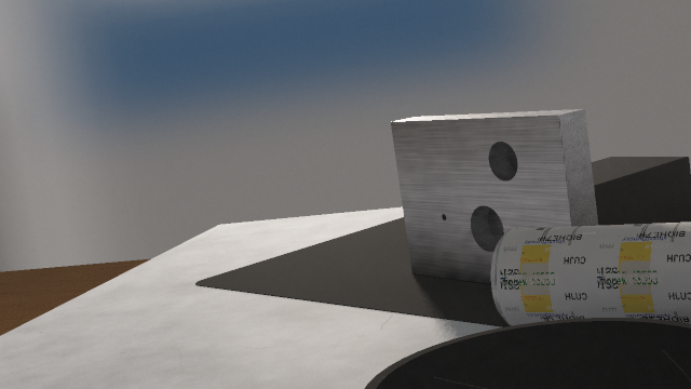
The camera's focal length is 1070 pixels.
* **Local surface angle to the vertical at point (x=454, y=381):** 30 deg
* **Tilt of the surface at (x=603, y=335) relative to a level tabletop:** 73 deg
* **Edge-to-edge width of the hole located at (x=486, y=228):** 3 cm
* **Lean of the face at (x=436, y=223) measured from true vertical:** 0 deg
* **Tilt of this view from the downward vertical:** 82 deg
